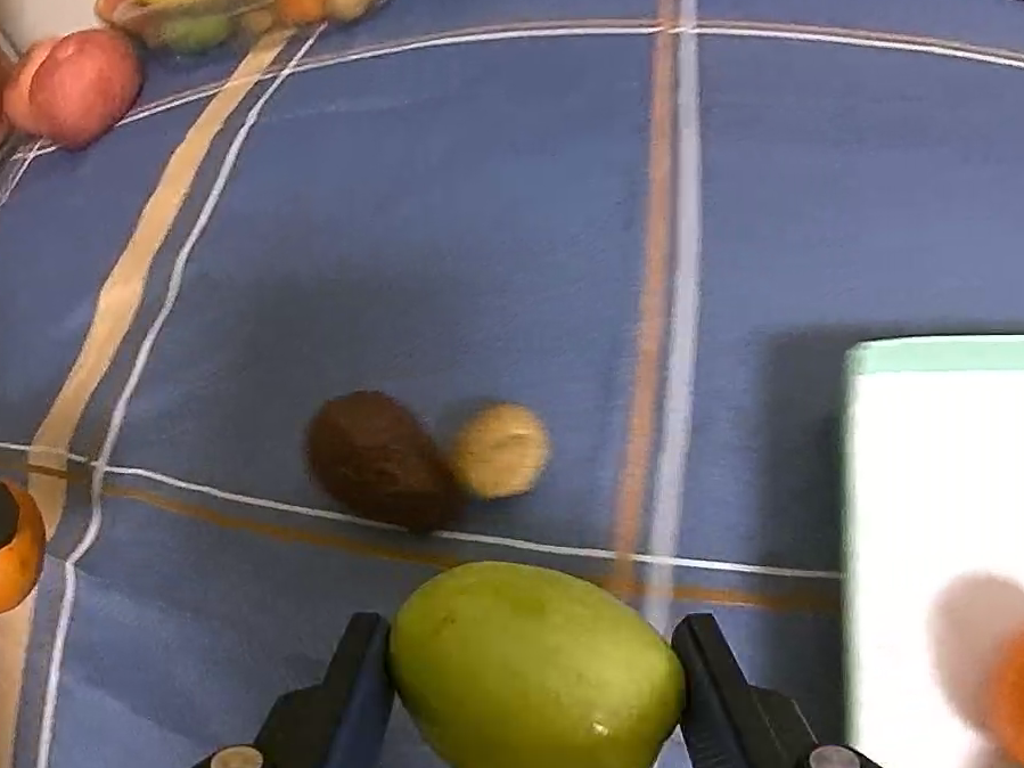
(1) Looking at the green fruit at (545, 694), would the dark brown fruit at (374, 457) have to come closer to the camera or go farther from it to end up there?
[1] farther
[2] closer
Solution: 2
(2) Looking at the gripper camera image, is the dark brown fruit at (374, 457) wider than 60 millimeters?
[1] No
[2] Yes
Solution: 1
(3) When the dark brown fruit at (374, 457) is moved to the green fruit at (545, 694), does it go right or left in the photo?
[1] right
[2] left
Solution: 1
